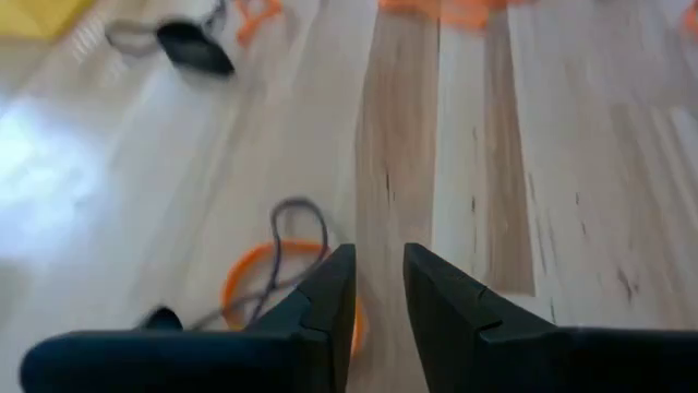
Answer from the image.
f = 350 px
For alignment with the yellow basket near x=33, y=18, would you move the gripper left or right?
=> left
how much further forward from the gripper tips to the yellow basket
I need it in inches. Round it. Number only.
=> 6
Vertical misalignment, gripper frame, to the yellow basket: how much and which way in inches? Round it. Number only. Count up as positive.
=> 4
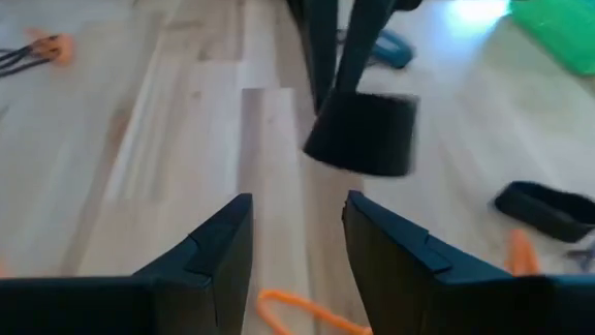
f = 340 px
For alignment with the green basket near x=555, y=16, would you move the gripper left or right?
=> right
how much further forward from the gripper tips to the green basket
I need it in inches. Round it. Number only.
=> 10
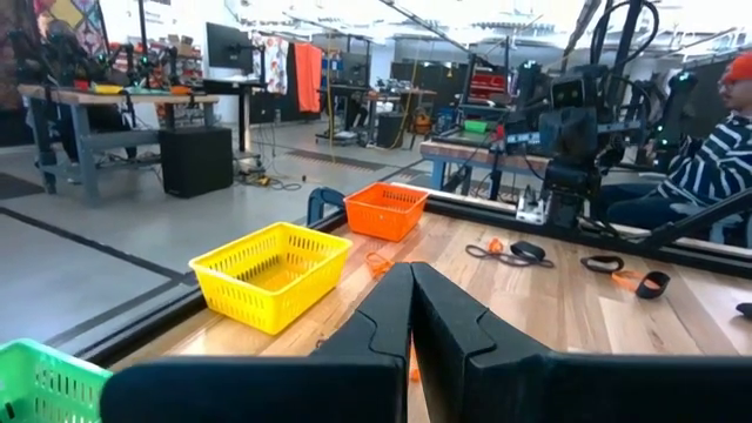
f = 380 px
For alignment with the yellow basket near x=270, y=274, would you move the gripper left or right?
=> left
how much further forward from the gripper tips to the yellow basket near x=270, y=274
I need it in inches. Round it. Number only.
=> 13
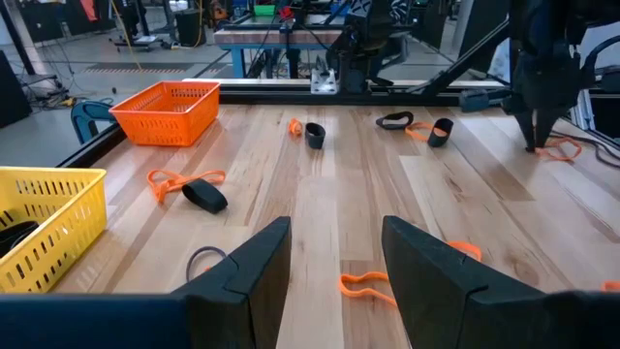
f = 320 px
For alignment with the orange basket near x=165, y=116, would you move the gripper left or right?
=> left
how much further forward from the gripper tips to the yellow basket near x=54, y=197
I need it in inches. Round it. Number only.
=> 7
